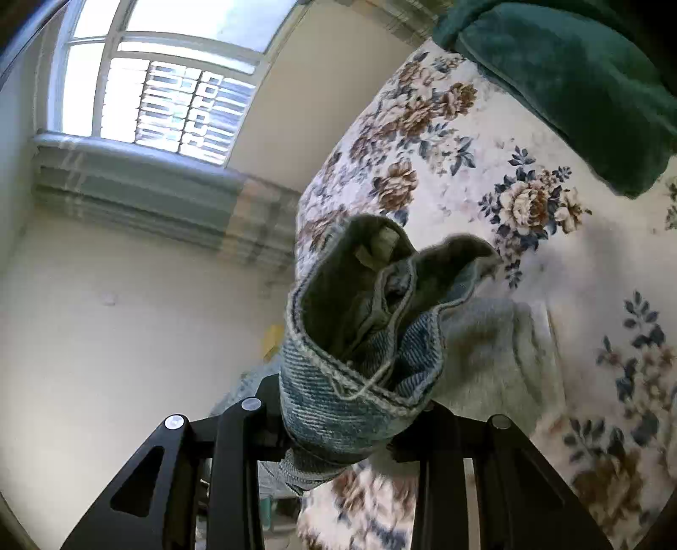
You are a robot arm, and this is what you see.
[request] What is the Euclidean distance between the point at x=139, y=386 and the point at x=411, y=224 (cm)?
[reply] Around 179.6 centimetres.
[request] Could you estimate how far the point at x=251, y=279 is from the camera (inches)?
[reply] Around 84.7 inches.
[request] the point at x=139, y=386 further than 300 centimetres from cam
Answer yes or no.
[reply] No.
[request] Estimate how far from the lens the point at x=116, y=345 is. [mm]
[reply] Around 1255 millimetres.
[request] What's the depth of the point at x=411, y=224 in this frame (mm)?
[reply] Around 613 millimetres.
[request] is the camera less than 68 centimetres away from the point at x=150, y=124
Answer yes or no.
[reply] No.
